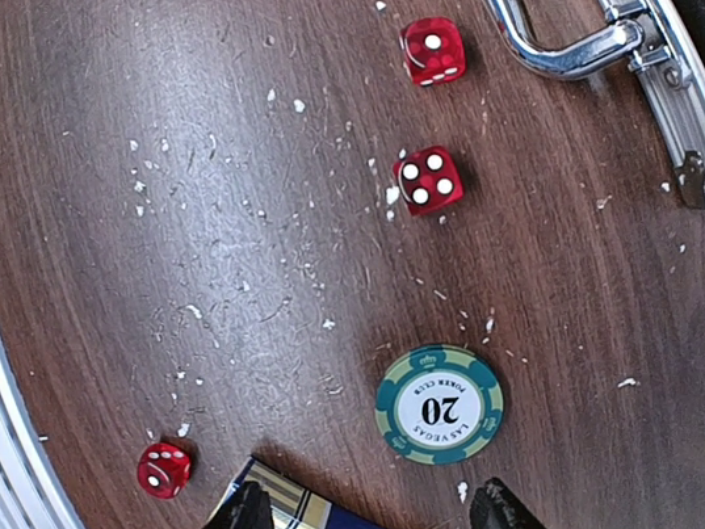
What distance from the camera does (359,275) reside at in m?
0.135

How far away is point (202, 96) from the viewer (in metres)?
0.135

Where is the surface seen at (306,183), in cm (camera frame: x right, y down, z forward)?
(-1.4, -2.5, 13.4)

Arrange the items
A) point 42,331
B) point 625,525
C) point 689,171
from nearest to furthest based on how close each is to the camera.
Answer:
1. point 689,171
2. point 625,525
3. point 42,331

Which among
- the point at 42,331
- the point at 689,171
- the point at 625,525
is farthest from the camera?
the point at 42,331

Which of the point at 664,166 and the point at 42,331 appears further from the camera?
the point at 42,331

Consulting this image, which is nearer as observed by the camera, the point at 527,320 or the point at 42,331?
the point at 527,320

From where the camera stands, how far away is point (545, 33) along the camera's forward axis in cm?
11.9

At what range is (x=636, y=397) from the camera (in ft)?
0.420

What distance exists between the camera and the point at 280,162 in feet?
0.441

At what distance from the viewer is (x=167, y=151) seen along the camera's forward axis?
0.455ft

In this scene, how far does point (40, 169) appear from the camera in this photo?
147mm

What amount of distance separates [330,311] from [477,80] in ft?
0.277

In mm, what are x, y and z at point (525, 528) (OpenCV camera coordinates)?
(31, 47, 66)

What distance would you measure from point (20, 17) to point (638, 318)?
0.912 feet

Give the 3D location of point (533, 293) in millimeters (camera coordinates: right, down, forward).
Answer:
(56, 9, 129)

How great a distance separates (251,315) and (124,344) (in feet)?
0.180

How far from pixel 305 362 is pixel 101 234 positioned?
0.288ft

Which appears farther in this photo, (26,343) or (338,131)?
(26,343)

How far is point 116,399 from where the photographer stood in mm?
153

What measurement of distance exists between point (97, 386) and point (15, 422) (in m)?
0.069

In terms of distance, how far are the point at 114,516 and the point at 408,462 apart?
14.0cm

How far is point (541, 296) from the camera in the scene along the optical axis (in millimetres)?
129
